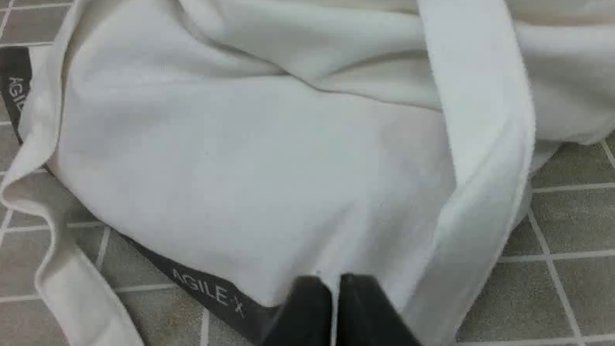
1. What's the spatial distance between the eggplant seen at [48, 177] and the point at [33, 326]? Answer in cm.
No eggplant in view.
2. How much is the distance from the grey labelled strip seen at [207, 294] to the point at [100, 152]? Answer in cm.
7.0
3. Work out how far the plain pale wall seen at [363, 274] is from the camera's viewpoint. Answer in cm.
Not in frame.
